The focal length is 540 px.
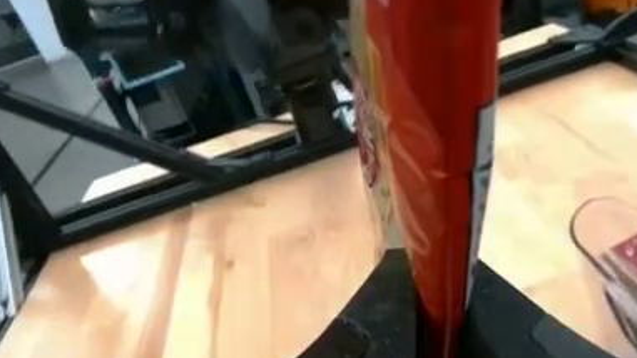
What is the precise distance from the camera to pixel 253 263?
0.510m

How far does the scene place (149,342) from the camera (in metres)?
0.464

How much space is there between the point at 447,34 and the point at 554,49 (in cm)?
67.2

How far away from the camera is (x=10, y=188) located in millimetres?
626

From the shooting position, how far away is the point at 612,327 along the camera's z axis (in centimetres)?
31.9

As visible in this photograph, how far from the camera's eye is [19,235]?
64.4 cm

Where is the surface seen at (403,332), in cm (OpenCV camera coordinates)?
(1.1, 2.0, 6.9)

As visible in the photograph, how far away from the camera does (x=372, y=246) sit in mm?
471

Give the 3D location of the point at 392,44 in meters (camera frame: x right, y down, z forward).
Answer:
(0.010, -0.018, 0.072)

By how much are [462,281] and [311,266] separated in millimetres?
403

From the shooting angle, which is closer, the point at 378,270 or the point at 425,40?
the point at 425,40

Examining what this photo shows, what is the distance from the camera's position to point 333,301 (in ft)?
1.404

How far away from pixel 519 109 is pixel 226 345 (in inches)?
15.61

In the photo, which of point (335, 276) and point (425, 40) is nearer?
point (425, 40)

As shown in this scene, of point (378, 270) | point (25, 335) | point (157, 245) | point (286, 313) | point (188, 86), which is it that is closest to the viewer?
point (378, 270)

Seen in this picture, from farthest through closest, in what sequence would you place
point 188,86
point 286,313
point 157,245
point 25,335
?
point 188,86 → point 157,245 → point 25,335 → point 286,313

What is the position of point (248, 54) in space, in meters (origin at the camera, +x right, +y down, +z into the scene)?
(-0.020, -0.035, 0.156)

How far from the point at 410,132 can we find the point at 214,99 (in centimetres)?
276.8

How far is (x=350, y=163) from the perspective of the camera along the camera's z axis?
0.615m

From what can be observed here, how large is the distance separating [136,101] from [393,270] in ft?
9.115

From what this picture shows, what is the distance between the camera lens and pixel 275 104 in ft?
2.092

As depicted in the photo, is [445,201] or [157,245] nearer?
[445,201]
